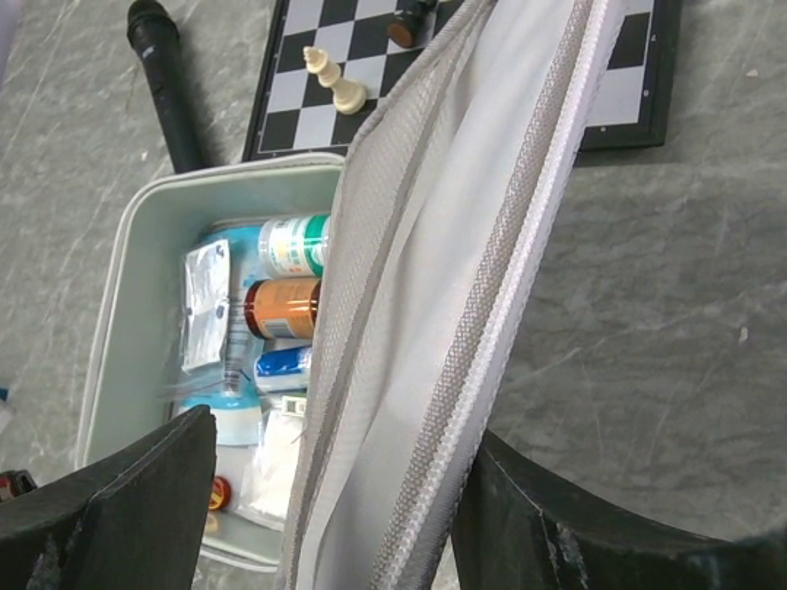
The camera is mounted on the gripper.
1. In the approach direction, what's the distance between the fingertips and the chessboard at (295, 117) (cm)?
Roughly 35.7 centimetres.
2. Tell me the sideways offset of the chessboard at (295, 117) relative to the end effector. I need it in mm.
Left 39 millimetres.
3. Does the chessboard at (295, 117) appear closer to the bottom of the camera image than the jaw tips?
No.
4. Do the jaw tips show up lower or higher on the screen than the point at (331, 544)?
Higher.
